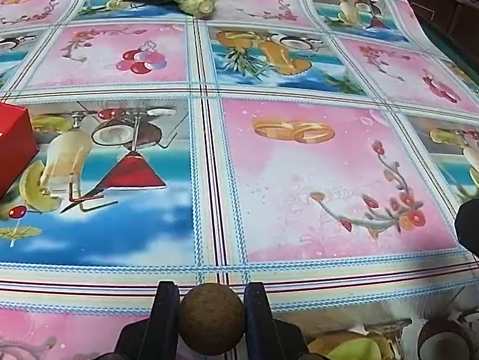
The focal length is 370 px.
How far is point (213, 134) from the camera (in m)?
0.215
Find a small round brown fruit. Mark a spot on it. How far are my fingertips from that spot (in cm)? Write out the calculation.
Where the fingertips would meet: pixel (210, 293), depth ≈ 13.1 cm
Small round brown fruit: pixel (212, 318), depth ≈ 10.2 cm
Ahead = object depth − fingertip depth = 10.2 − 13.1 = -2.9 cm
Right of the fingertips ≈ 0.1 cm
Down from the fingertips ≈ 0.0 cm
Total distance = √(ahead² + right² + down²) = √((-2.9)² + 0.1² + 0.0²) = 2.9 cm
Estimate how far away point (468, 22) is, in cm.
101.9
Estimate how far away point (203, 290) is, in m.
0.108
